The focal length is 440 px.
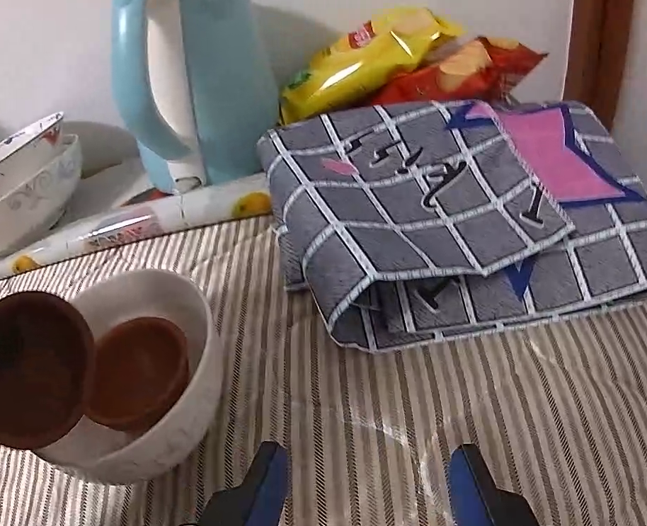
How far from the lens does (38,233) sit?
393 mm

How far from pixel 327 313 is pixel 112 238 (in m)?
0.236

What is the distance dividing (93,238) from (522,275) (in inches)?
13.58

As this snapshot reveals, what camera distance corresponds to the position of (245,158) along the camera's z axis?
0.375 m

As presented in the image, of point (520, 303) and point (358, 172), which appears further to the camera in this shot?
point (358, 172)

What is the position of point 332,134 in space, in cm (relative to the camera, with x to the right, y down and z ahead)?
(0.5, -9.3, 30.6)

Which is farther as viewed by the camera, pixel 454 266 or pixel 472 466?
pixel 454 266

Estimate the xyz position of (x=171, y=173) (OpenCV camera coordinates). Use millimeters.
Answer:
(-133, -83, 364)

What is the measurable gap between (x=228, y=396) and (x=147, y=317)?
0.215 feet

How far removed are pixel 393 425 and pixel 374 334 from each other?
0.056 meters

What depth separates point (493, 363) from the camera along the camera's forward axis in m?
0.225

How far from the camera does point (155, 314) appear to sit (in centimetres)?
23.9

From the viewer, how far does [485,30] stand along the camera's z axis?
43.3 cm

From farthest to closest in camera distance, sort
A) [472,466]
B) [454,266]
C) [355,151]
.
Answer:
[355,151] > [454,266] > [472,466]

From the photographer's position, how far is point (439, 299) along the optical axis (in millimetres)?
250

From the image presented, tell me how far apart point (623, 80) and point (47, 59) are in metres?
0.678

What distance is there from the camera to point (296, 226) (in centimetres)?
25.3

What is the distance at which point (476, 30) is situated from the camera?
43.2cm

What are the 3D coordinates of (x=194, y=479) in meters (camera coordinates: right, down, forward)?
(-0.070, 0.109, 0.199)

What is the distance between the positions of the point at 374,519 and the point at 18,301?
195mm

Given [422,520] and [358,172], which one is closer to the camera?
[422,520]

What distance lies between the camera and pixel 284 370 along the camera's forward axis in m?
0.243

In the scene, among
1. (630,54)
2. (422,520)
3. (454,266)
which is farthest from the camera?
(630,54)
